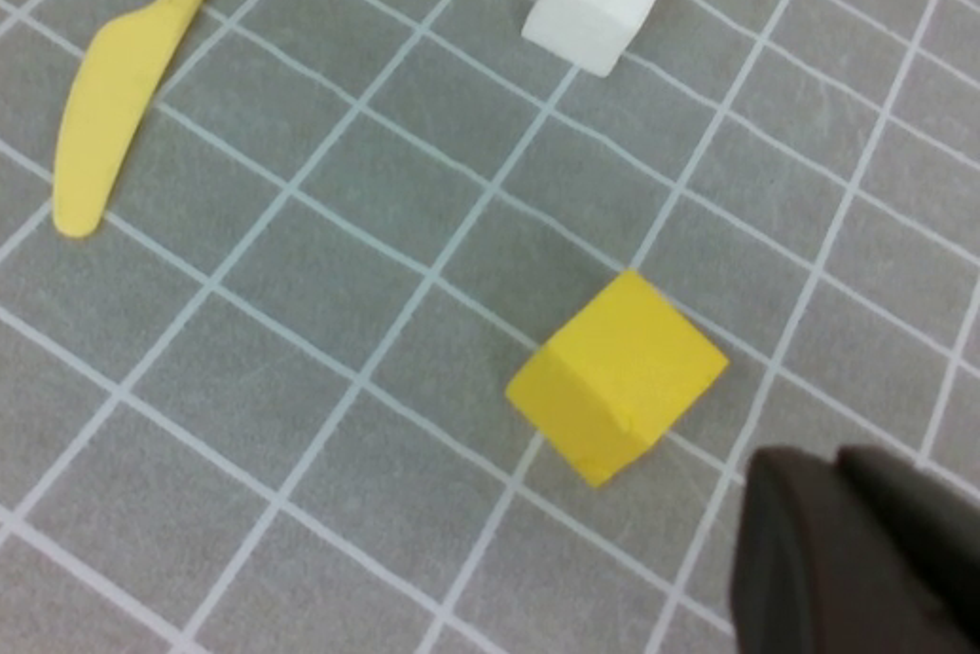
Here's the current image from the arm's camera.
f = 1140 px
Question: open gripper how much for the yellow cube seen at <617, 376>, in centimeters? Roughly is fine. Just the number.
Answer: 5

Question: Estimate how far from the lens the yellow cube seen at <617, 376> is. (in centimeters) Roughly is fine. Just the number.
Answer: 28

